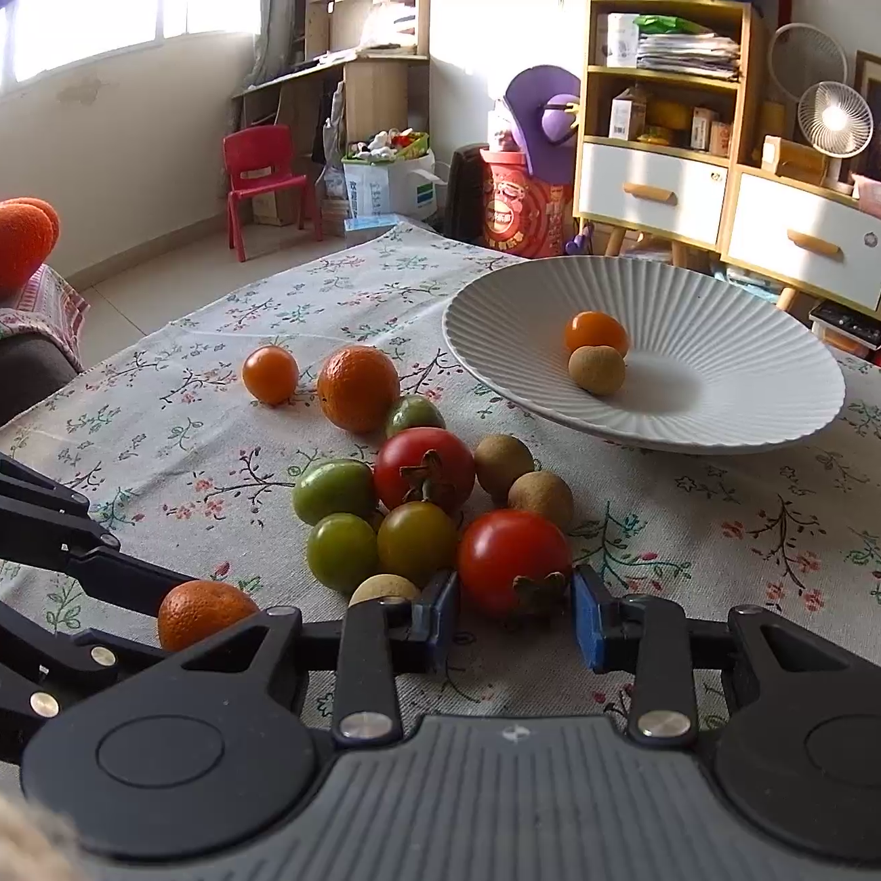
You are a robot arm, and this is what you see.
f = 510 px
To grasp the red tomato at (511, 555), what opening width is needed (inches)?
1.4 inches.
Please tell me whether the orange tomato at (591, 329) or the red tomato at (511, 555) is farther from the camera.
The orange tomato.
